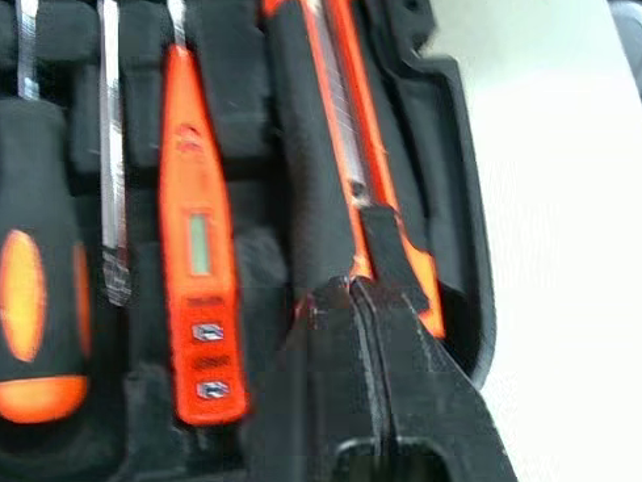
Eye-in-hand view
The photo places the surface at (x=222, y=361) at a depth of 12.5 cm.
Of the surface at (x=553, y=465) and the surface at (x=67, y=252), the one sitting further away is the surface at (x=553, y=465).
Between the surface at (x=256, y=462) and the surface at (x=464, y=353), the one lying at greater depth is the surface at (x=464, y=353).
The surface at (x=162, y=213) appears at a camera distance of 13.5 cm.
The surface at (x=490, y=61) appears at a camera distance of 19.0 cm.
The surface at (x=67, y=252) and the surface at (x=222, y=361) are 4.8 cm apart.
